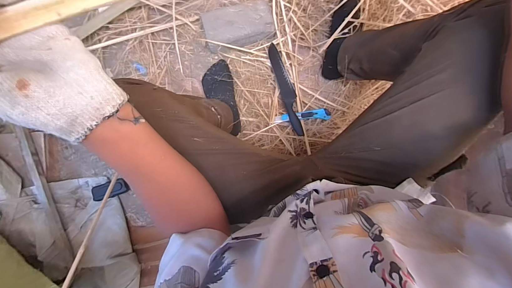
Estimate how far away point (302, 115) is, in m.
0.713
